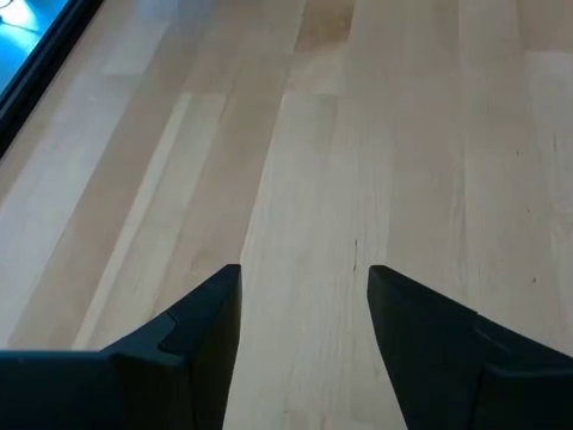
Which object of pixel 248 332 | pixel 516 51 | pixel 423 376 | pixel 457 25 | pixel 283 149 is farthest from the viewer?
pixel 457 25

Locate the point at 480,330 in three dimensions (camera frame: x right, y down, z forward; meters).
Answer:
(0.034, 0.020, 0.070)

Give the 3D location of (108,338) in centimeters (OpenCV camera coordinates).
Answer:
(-11.3, 7.8, 23.6)

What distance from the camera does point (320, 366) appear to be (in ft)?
0.71

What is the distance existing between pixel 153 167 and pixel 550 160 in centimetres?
28.4

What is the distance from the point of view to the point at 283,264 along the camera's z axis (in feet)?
0.82

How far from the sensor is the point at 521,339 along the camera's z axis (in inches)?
2.64

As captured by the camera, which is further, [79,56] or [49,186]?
[79,56]

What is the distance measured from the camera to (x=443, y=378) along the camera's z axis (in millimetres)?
70

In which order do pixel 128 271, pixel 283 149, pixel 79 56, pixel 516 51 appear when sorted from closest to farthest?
pixel 128 271, pixel 283 149, pixel 516 51, pixel 79 56

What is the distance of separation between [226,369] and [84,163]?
0.28 metres

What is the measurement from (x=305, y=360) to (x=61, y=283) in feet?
0.57

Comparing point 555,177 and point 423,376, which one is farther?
point 555,177

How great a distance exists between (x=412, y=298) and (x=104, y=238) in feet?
0.81

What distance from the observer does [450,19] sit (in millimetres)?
350

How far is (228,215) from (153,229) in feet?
0.18

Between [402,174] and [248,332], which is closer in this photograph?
[248,332]

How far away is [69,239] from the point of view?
0.28 metres

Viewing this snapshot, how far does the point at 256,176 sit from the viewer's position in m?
0.29

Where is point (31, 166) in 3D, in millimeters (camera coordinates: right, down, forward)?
(-218, -41, 315)

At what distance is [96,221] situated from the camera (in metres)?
0.28

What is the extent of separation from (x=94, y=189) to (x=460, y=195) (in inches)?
10.58

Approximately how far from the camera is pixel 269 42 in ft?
1.19
